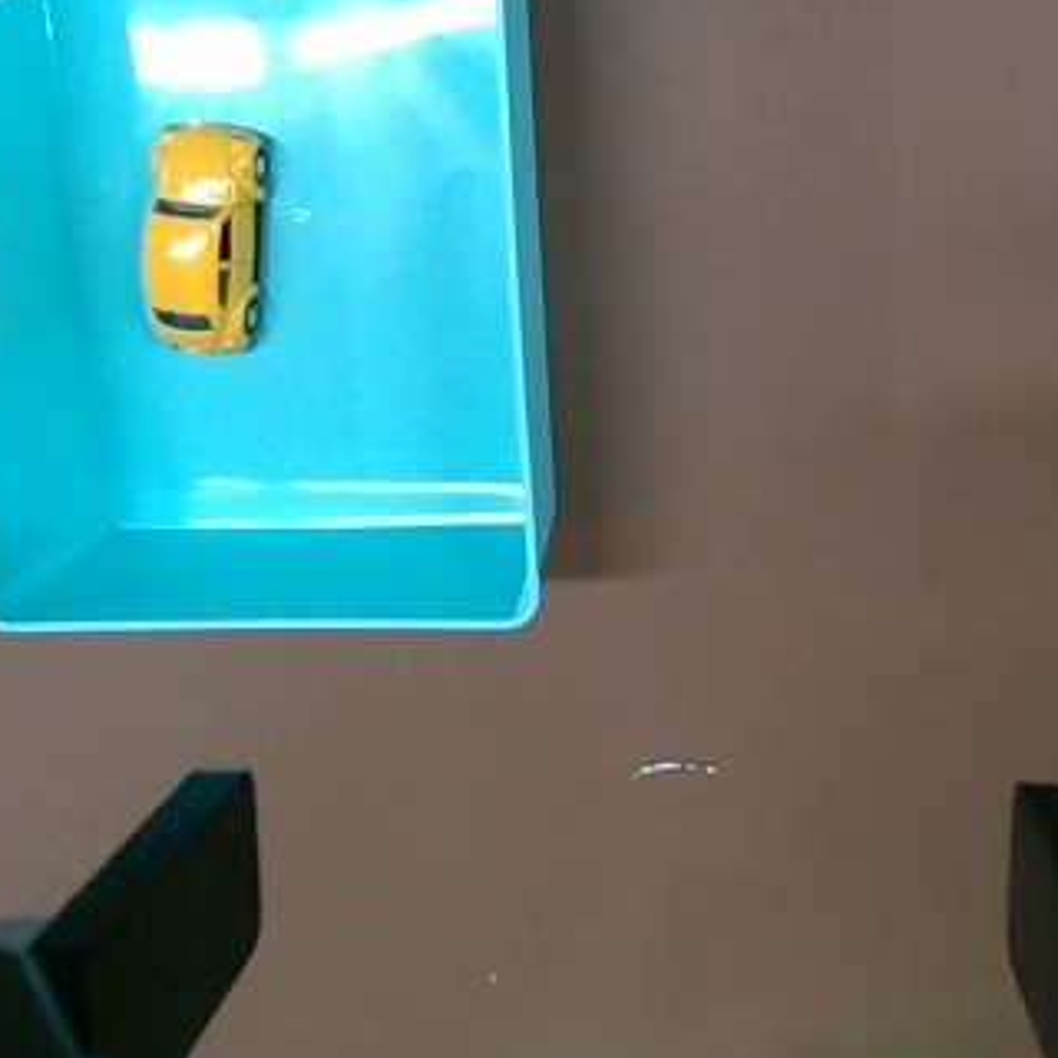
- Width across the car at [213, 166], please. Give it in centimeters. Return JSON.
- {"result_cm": 4.9}
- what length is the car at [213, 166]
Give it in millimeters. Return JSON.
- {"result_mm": 103}
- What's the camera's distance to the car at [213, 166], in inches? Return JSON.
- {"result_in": 22.3}
